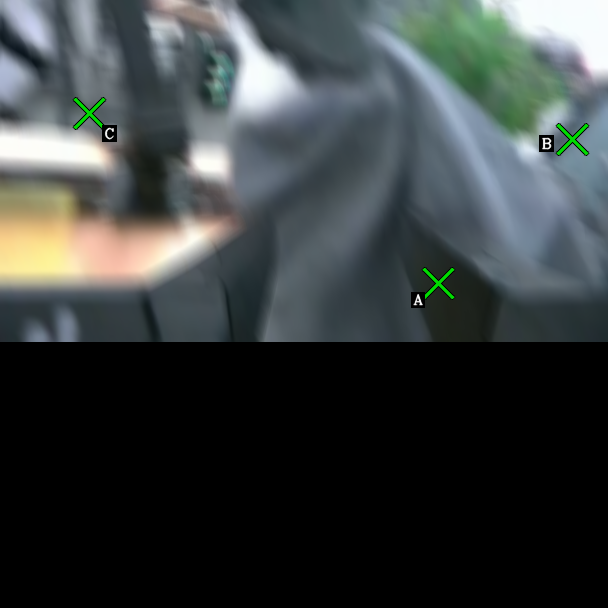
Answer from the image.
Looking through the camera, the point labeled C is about 156.2 cm away.
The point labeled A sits 7.7 cm from the camera.
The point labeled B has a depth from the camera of 351.1 cm.
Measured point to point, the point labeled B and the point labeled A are 459.2 cm apart.
